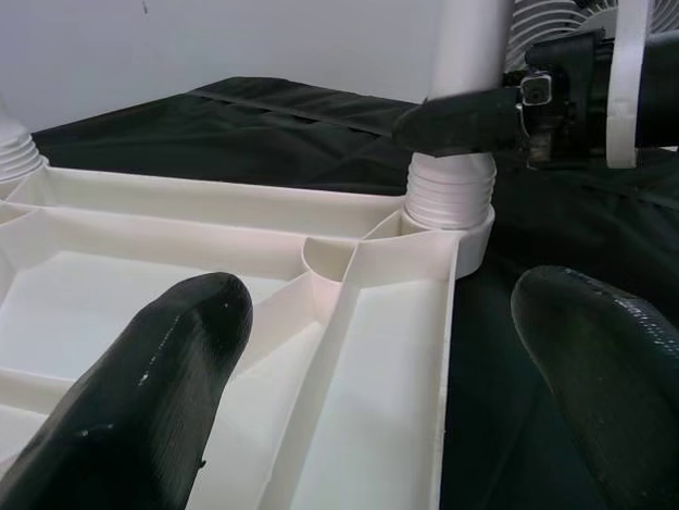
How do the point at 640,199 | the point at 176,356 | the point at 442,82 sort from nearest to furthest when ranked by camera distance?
the point at 176,356
the point at 442,82
the point at 640,199

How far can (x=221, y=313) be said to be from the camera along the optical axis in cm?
8.5

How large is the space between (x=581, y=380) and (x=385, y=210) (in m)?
0.219

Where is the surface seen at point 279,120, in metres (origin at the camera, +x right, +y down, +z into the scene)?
(-0.077, -0.170, 0.552)

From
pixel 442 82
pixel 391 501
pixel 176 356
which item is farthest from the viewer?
pixel 442 82

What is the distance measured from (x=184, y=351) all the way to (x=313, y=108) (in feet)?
1.810

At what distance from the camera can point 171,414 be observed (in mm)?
63

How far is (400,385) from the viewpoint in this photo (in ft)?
0.674

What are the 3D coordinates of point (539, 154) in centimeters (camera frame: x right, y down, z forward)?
(9.7, -4.9, 21.1)

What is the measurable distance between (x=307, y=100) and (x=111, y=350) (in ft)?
1.954

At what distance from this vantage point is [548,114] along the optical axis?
0.653ft

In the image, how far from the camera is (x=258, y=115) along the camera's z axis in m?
0.573

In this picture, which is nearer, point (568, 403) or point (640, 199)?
point (568, 403)

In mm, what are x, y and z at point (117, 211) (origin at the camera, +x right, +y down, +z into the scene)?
(-160, -31, 314)

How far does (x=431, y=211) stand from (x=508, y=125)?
73 mm

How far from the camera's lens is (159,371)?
63 millimetres

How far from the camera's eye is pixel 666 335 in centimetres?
6.7

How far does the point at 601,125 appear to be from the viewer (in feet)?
0.626

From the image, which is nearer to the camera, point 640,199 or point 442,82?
point 442,82

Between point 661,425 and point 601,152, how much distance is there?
6.75 inches

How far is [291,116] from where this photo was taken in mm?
559

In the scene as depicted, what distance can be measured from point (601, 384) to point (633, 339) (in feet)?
0.037

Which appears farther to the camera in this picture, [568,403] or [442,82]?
[442,82]
